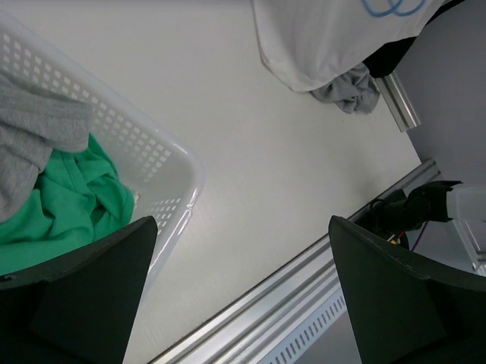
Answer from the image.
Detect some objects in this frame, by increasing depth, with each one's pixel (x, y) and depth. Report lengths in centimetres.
gray cloth: [35, 120]; 24.8 cm
green cloth: [79, 199]; 29.5 cm
white plastic basket: [166, 179]; 35.9 cm
white cloth: [306, 44]; 62.8 cm
gray cloth: [355, 90]; 66.9 cm

